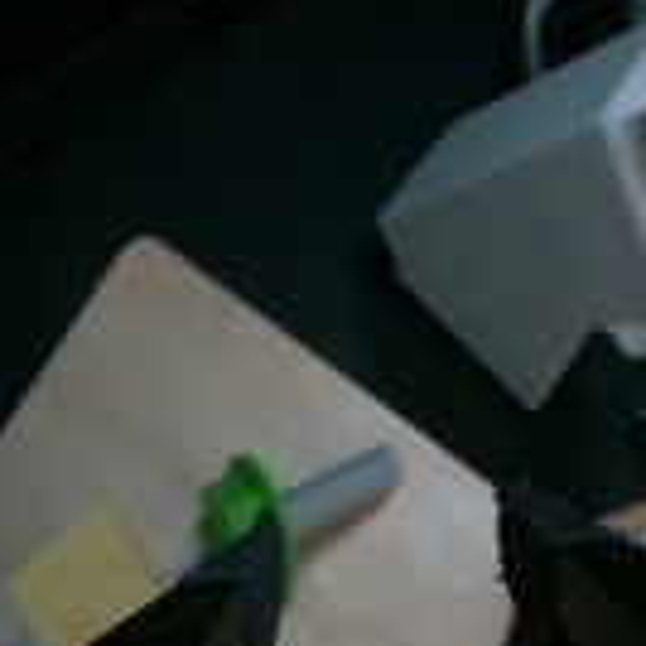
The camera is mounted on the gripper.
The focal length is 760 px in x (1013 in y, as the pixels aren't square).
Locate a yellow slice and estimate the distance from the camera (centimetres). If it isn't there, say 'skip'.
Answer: (79, 590), 22.1 cm
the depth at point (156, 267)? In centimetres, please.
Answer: 30.9 cm
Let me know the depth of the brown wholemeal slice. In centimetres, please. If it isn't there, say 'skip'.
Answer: skip
